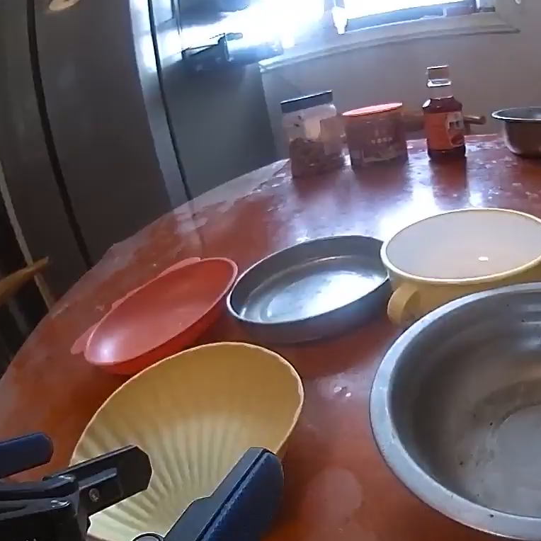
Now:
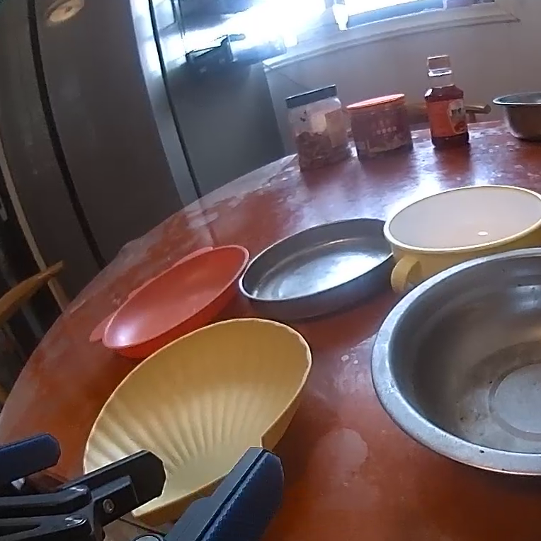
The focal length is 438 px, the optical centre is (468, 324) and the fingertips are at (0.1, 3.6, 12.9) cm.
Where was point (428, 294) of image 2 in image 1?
[428, 331]
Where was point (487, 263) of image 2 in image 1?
[490, 298]
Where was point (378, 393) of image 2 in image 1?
[375, 436]
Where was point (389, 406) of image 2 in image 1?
[388, 456]
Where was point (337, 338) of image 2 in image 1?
[330, 367]
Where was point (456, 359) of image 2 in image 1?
[456, 397]
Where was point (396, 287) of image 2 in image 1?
[393, 317]
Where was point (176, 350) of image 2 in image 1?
[161, 372]
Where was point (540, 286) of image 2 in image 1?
out of view
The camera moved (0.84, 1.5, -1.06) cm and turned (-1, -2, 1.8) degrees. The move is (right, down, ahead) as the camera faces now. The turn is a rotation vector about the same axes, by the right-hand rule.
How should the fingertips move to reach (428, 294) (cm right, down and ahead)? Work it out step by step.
Same point in image 1: (428, 331)
Lens distortion: small
Corrected for the turn = (428, 331) rotated by (1, 2, -1.8) degrees = (443, 324)
Shift in y = 324 − 294 = 30 px
Pixels from centre = 324 − 324 = 0 px
Depth = (focal length × move down − pixels from centre × move ahead) / shift = (438 × 1.5 − 0 × (-1.06)) / 30 = (657 − 0) / 30 = 657 / 30 = 21.9 cm
Right of the camera = (x − centre x) × depth / focal length = (428 − 468) × 21.9 / 438 = -2.0 cm
Down from the camera = (y − centre y) × depth / focal length = (294 − 324) × 21.9 / 438 = -1.5 cm
Offset = (right, down, depth) − fingertips = (-2.0, -1.5, 21.9) − (0.1, 3.6, 12.9) = (-2.1, -5.1, 9.0) cm
Between the fingers? no
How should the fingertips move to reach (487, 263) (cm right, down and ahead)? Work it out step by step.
Same point in image 1: (490, 298)
Lens distortion: small
Corrected for the turn = (490, 298) rotated by (1, 2, -1.8) degrees = (504, 289)
Shift in y = 289 − 263 = 26 px
Pixels from centre = 289 − 324 = -35 px
Depth = (focal length × move down − pixels from centre × move ahead) / shift = (438 × 1.5 − (-35) × (-1.06)) / 26 = (657 − 37.1) / 26 = 619.9 / 26 = 23.8 cm
Right of the camera = (x − centre x) × depth / focal length = (487 − 468) × 23.8 / 438 = 1.0 cm
Down from the camera = (y − centre y) × depth / focal length = (263 − 324) × 23.8 / 438 = -3.3 cm
Offset = (right, down, depth) − fingertips = (1.0, -3.3, 23.8) − (0.1, 3.6, 12.9) = (0.9, -6.9, 10.9) cm
Between the fingers? no
